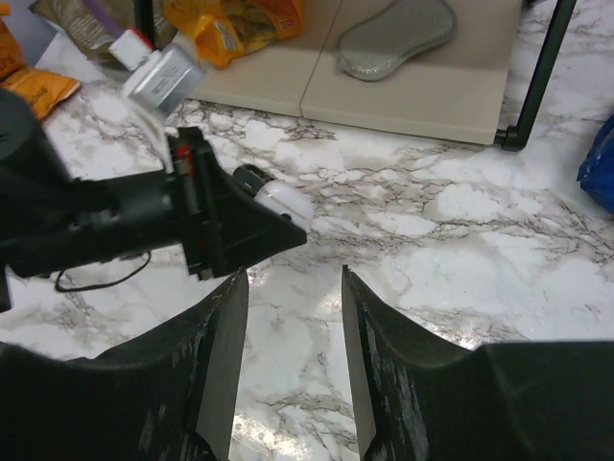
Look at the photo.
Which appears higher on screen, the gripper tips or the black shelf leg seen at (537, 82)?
The black shelf leg seen at (537, 82).
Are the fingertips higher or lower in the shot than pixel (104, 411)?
Higher.
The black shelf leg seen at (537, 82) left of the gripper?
No.
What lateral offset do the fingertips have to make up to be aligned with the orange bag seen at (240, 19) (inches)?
Left by 3.1 inches.
